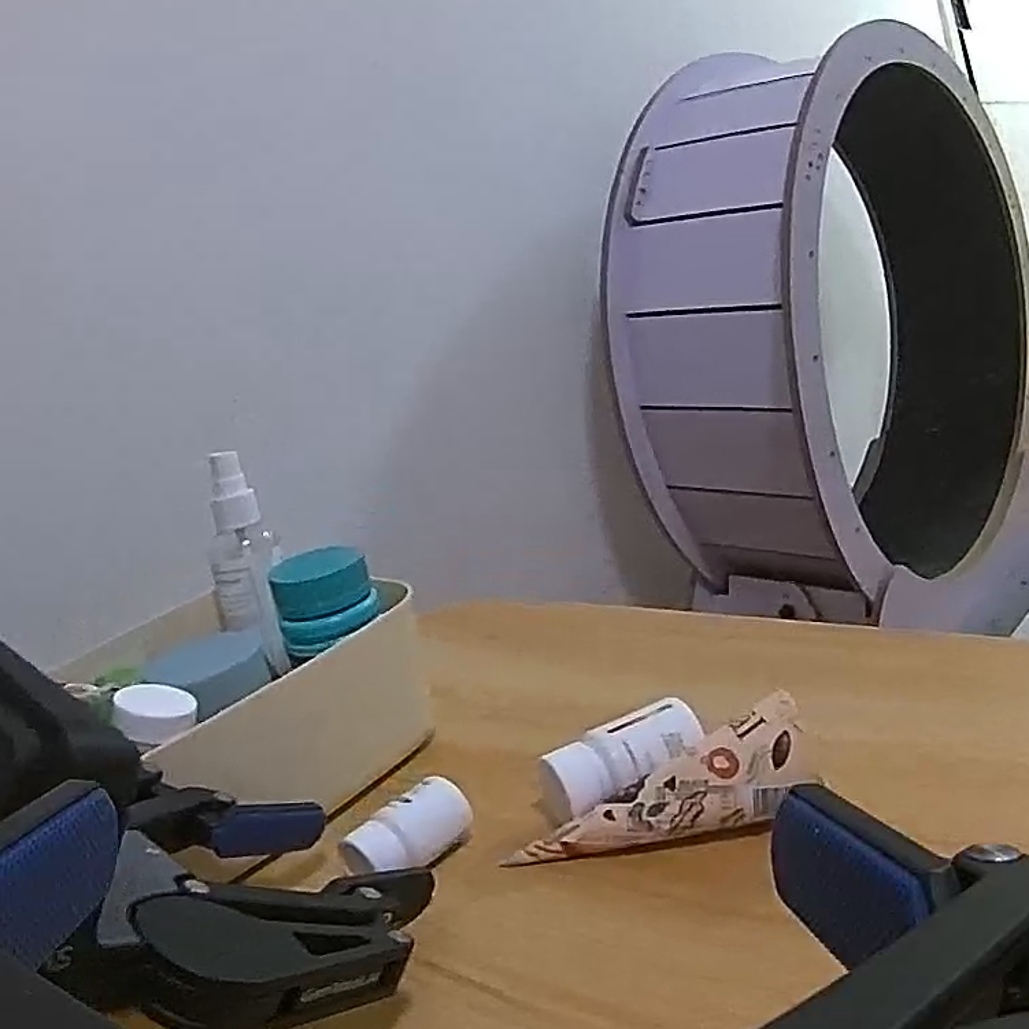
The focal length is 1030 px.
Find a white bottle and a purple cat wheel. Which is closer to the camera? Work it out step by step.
White bottle: at (592, 772), depth ≈ 35.9 cm
Purple cat wheel: at (935, 536), depth ≈ 142.9 cm
Depths: 35.9 < 142.9
Answer: white bottle
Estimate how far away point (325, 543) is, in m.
1.156
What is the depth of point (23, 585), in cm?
94.3
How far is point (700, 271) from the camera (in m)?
1.120
